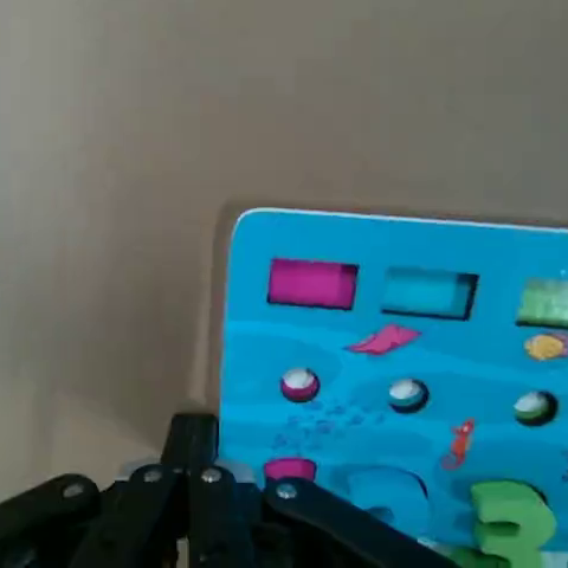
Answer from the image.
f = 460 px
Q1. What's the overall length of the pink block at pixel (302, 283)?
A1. around 24 mm

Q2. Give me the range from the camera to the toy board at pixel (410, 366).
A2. around 134 mm

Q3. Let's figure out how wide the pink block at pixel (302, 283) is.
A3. around 13 mm

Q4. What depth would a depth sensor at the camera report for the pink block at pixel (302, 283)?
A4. around 130 mm

